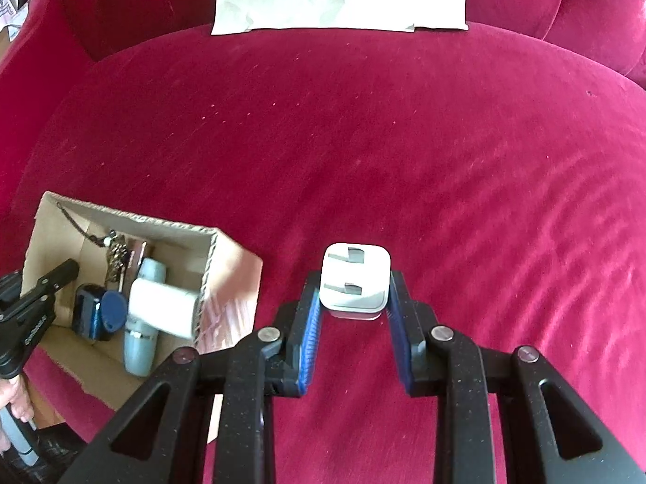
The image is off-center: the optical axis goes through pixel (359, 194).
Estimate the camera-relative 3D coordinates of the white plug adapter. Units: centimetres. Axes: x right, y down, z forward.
(0.0, 2.8, 11.0)
